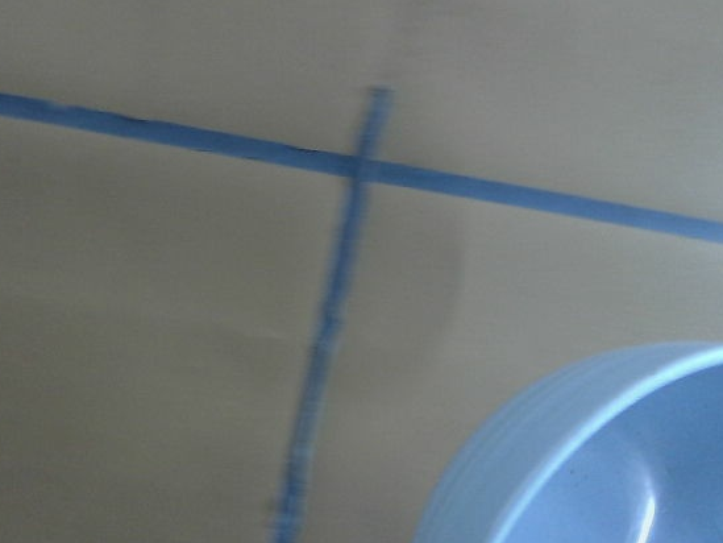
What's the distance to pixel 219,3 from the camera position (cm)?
27.1
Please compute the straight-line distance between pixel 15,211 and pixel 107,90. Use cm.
6.6
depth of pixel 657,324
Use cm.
30.2
